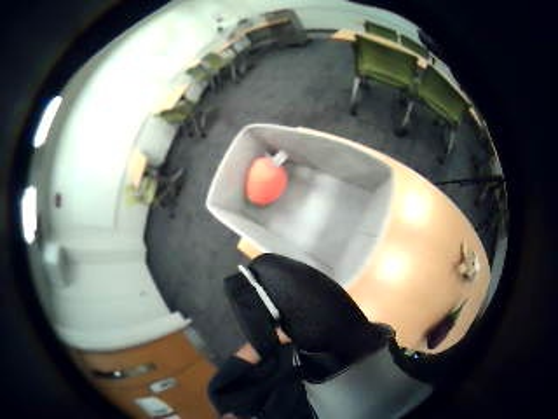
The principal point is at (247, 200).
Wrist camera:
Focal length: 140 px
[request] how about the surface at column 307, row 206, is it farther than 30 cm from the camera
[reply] Yes.
